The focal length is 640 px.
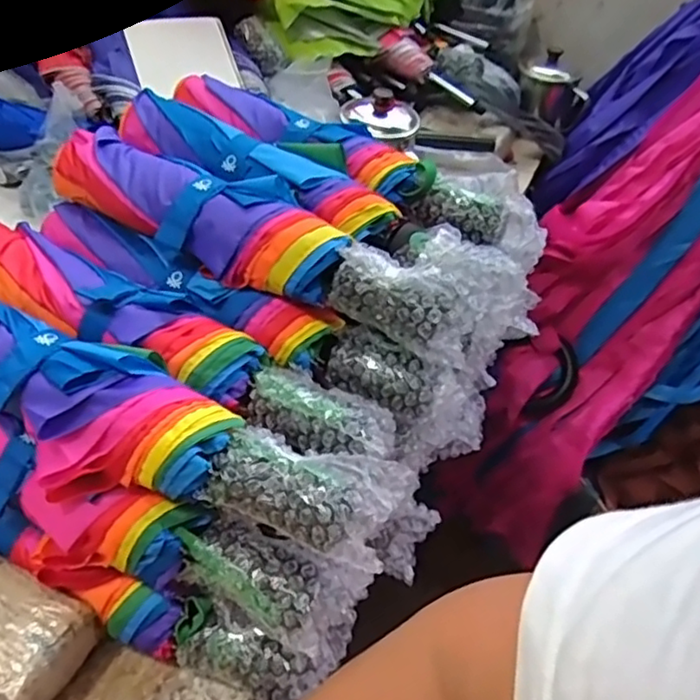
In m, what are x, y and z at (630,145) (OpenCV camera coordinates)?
(0.383, -0.280, 0.876)

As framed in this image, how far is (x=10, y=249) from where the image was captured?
42.1 centimetres

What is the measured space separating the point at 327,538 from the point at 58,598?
0.554 feet

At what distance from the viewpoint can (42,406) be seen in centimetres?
32.9

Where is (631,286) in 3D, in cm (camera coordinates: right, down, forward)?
(38.0, -8.6, 86.3)

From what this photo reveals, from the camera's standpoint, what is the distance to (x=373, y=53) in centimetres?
83.6

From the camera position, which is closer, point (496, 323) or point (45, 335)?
point (45, 335)

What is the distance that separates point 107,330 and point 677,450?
87.0 centimetres

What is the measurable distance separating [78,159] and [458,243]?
0.892 feet

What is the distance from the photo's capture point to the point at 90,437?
1.080ft

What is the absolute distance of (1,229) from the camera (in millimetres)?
435

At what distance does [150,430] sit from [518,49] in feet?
3.04

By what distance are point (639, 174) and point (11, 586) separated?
81.7 centimetres

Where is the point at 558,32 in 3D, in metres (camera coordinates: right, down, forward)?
(0.337, -0.514, 1.037)

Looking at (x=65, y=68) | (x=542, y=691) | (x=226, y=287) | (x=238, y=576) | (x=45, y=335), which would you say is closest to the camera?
(x=542, y=691)

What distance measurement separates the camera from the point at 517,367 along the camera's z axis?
3.129 ft

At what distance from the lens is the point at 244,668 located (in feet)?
1.15

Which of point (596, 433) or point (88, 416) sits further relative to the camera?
point (596, 433)

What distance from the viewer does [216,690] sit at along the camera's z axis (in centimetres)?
37.4

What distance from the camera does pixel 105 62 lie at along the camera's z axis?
0.71m

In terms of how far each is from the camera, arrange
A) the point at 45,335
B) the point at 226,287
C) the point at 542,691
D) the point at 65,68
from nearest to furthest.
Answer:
the point at 542,691, the point at 45,335, the point at 226,287, the point at 65,68

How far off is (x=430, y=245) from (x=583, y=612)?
0.25m
